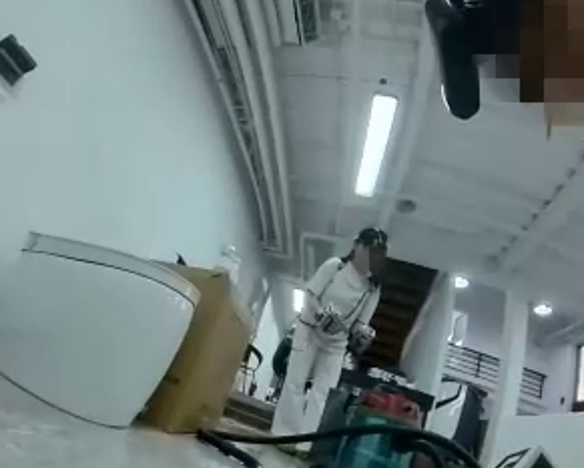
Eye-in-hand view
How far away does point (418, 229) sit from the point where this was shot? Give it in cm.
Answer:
415 cm
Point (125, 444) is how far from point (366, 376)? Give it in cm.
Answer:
278 cm
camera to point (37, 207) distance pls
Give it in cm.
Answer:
105 cm
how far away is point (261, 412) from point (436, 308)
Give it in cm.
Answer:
287 cm
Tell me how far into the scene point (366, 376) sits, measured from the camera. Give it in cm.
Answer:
287 cm
